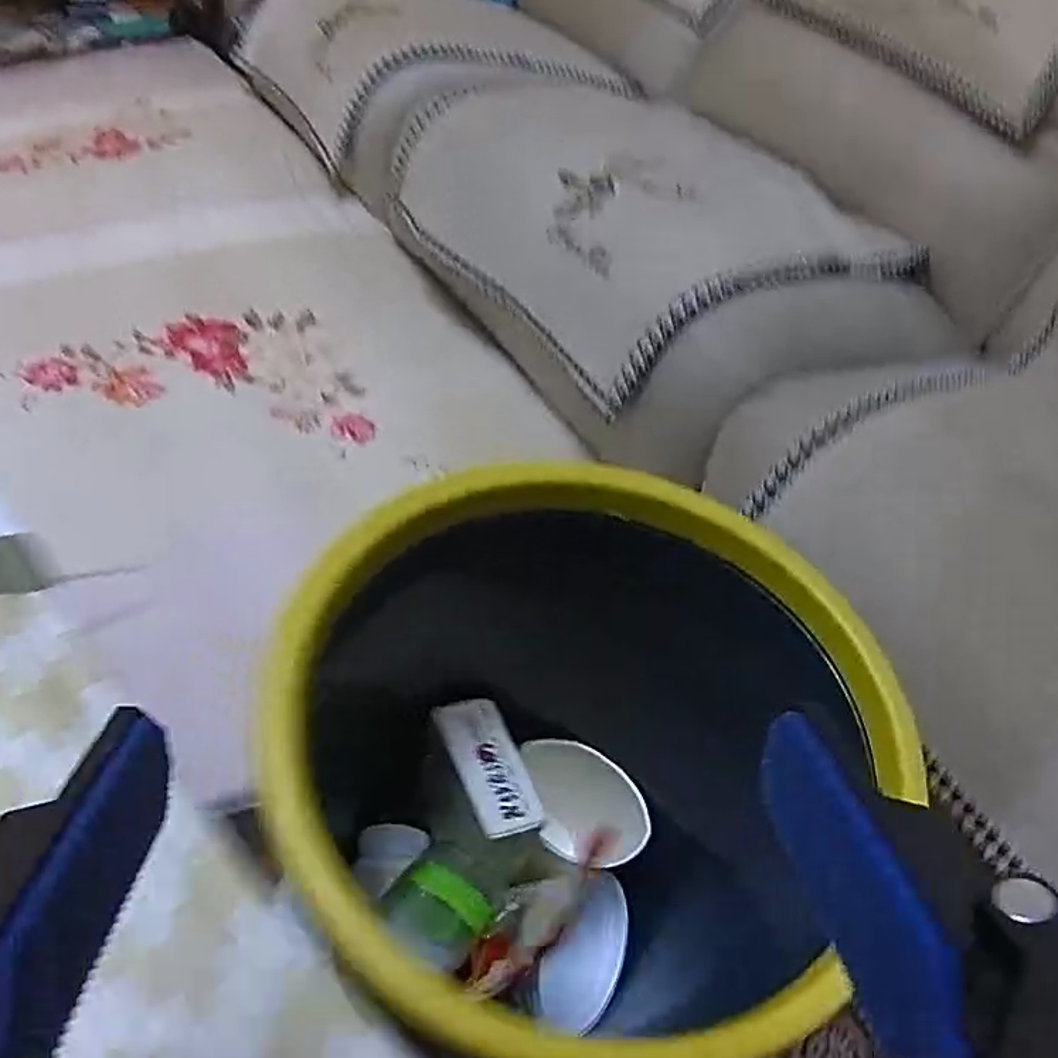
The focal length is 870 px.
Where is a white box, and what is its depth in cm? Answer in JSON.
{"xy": [495, 772], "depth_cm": 39.1}
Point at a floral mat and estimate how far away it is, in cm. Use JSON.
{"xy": [126, 274], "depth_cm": 123.2}
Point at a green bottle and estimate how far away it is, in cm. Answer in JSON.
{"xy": [445, 904], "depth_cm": 37.7}
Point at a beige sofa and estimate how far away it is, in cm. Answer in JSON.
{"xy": [962, 203], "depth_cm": 107.0}
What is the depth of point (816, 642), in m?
0.331
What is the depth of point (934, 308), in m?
1.095
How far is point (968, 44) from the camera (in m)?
1.029
